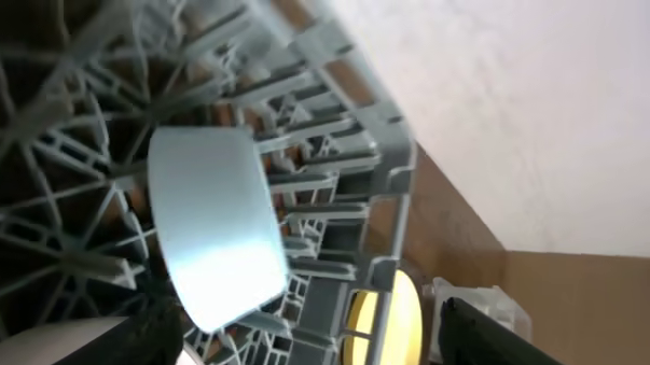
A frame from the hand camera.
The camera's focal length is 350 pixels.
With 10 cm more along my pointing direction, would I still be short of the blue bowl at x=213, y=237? no
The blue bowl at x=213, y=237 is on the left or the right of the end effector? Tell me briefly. From the hand's current position, the blue bowl at x=213, y=237 is to the left.
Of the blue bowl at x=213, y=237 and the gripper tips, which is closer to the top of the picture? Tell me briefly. The blue bowl at x=213, y=237 is nearer the top of the picture than the gripper tips.
